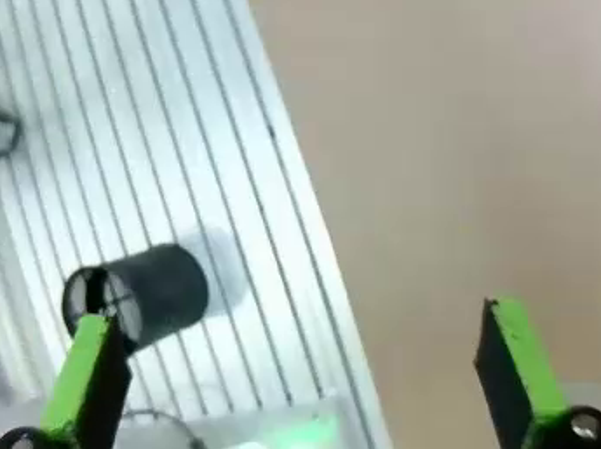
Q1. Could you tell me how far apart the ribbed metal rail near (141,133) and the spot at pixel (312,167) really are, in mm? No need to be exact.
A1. 259 millimetres

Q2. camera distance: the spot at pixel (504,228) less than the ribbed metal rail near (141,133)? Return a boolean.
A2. True

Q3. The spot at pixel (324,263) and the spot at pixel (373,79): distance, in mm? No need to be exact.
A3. 210 millimetres

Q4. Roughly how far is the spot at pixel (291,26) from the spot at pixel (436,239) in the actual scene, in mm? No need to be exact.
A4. 138 millimetres

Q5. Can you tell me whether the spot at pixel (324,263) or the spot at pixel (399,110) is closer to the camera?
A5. The spot at pixel (399,110)

